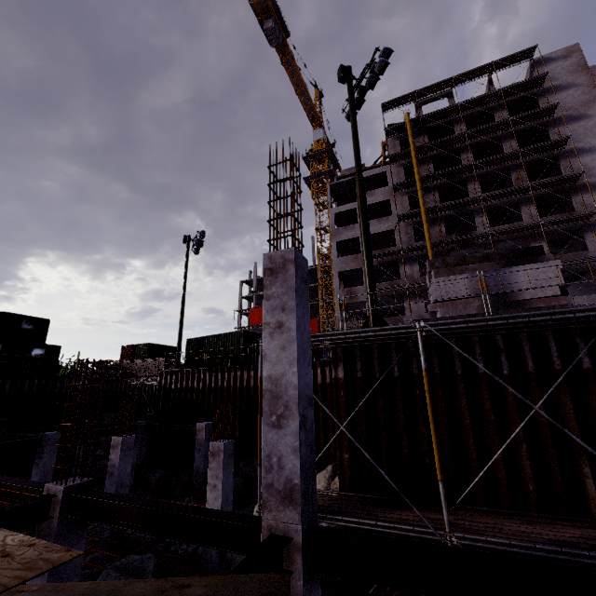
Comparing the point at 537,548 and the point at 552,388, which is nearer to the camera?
the point at 537,548

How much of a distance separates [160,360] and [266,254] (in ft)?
124

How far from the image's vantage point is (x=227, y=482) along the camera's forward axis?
10.1 m

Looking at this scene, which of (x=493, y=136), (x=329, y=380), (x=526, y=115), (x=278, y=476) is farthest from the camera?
(x=493, y=136)

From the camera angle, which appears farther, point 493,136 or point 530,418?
point 493,136

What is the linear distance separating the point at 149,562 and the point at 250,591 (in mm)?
10424

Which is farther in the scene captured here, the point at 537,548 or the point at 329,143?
the point at 329,143

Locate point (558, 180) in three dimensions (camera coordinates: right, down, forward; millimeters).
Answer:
(24142, -10927, 27641)

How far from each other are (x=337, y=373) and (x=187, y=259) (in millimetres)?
20086

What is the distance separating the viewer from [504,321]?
5941mm

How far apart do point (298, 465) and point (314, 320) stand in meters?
55.2

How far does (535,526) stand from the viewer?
5715mm

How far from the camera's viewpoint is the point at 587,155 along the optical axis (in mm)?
28344

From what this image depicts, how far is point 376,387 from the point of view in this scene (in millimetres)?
8125

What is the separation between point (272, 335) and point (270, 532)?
266 centimetres

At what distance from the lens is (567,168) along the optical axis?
2872 centimetres

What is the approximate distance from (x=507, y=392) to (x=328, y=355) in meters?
23.4

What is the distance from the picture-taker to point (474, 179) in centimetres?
3198

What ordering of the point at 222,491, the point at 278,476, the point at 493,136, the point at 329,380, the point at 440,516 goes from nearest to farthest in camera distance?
the point at 278,476 < the point at 440,516 < the point at 222,491 < the point at 329,380 < the point at 493,136

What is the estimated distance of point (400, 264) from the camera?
32.8m

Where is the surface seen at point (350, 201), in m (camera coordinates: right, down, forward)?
(7.63, -13.98, 43.22)

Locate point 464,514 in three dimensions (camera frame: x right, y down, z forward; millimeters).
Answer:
(3545, 4618, 6355)

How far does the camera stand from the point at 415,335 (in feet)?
26.0
